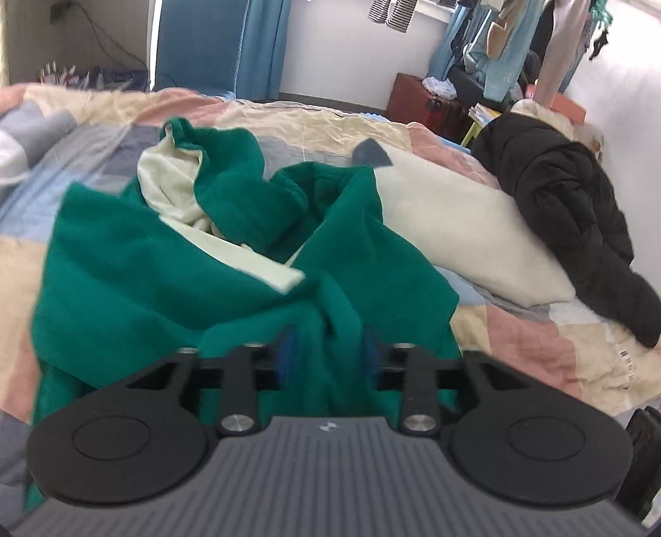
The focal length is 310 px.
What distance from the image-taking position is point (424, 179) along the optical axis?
51.0cm

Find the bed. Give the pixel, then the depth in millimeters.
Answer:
(537,330), 390 millimeters

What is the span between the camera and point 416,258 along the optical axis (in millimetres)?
361

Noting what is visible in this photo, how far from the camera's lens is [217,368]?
86mm

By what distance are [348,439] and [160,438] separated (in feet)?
0.13

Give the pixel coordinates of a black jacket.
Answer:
(569, 215)

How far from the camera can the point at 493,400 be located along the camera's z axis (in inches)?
2.50

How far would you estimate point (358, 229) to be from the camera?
34.9 cm

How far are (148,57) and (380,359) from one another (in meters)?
1.41

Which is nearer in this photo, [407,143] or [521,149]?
[521,149]

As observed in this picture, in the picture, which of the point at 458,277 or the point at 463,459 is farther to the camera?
the point at 458,277

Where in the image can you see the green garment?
(165,256)

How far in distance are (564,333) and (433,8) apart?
2.19 meters

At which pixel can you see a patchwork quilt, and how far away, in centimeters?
(516, 330), 38.0 centimeters

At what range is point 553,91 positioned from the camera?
43.13 inches

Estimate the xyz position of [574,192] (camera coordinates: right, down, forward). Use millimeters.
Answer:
(449, -129, 432)

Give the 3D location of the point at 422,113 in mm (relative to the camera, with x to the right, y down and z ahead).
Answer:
(576, -937, 1745)

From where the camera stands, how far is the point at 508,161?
0.56m

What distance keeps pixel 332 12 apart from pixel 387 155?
5.895ft

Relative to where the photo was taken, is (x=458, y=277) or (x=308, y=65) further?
(x=308, y=65)

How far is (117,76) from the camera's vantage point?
871mm
